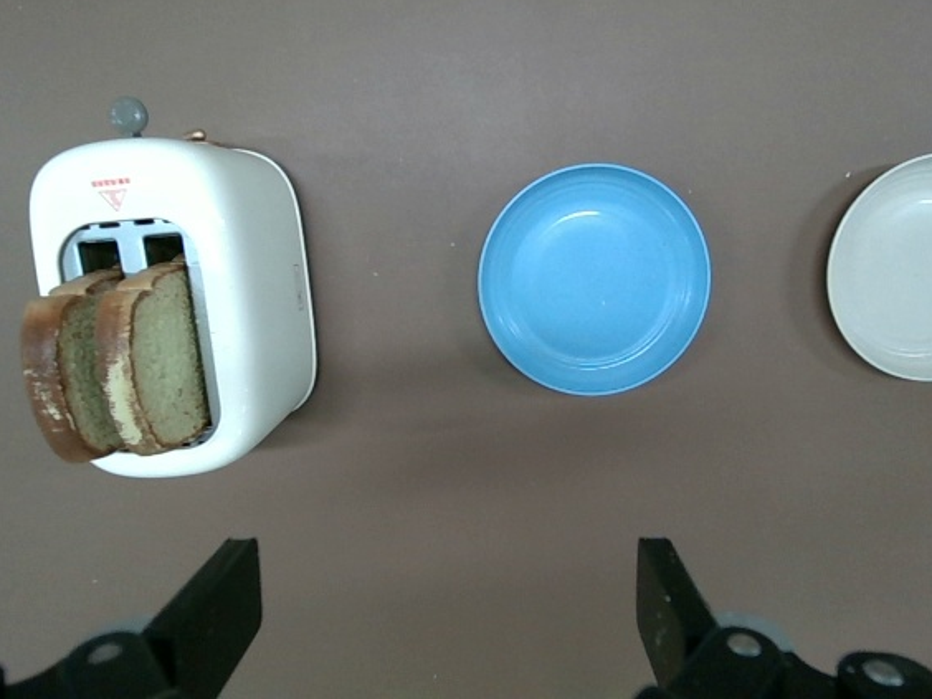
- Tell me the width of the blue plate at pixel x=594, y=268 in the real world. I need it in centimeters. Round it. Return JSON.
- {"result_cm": 20}
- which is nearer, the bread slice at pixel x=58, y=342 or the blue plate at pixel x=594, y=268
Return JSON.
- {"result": "bread slice"}
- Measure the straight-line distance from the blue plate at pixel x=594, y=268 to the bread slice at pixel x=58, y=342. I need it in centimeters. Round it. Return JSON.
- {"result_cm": 39}
